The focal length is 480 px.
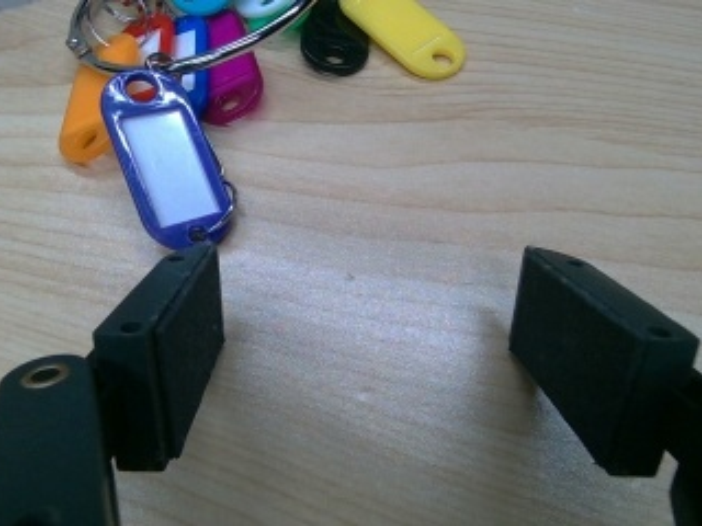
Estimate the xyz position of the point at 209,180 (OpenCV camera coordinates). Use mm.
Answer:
(-34, -20, 113)

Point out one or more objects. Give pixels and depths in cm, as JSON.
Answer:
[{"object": "purple tag", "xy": [167, 163], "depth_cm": 11.1}]

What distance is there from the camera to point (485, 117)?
14.3 centimetres

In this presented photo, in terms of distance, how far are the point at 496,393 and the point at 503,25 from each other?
12.6cm

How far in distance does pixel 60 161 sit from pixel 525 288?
0.406 feet

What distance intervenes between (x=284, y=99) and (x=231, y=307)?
0.068m

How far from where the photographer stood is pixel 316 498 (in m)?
0.093

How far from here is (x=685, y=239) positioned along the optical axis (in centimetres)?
12.6

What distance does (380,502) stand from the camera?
0.093 m

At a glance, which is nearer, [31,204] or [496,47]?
[31,204]

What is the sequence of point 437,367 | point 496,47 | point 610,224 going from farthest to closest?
point 496,47, point 610,224, point 437,367

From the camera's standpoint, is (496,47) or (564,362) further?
(496,47)

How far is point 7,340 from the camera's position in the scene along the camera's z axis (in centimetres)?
10.3

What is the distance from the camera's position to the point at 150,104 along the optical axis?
0.114 metres

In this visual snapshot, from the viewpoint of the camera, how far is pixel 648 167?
0.136m

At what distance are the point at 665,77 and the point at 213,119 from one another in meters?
0.141

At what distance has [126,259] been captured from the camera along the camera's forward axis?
11.5cm

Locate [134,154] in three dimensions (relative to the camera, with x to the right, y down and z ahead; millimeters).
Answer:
(-51, -26, 111)
